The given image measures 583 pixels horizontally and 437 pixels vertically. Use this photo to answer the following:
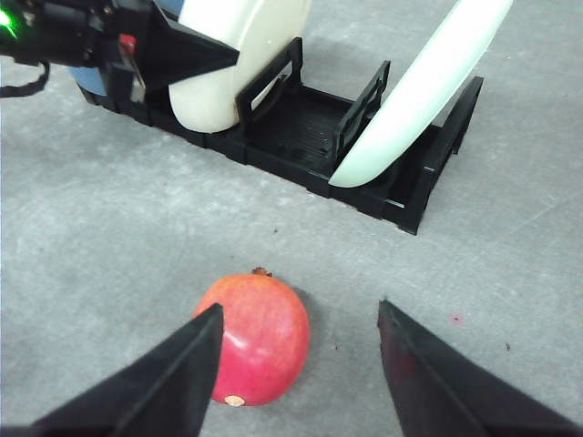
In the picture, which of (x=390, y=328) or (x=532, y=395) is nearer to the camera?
(x=390, y=328)

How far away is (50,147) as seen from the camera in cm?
43.6

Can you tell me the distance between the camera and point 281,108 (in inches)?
17.30

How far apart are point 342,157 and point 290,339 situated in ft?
0.584

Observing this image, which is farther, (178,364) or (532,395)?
(532,395)

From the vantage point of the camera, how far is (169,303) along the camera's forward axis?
32.3 centimetres

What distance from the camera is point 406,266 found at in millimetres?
331

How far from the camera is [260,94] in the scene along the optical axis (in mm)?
392

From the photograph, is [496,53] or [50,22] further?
[496,53]

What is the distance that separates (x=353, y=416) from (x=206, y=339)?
0.201 metres

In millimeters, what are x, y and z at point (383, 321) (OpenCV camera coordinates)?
(24, 29, 115)

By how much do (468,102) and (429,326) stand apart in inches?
6.95

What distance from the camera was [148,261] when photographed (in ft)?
1.136

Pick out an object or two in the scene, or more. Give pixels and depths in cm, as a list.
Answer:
- pomegranate (256, 338): 23.0 cm

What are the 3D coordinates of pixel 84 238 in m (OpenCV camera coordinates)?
(-0.189, 0.019, 0.363)

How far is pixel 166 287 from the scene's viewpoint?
13.04 inches

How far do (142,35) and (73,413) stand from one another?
0.265m

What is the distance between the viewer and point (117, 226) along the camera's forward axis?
1.213ft
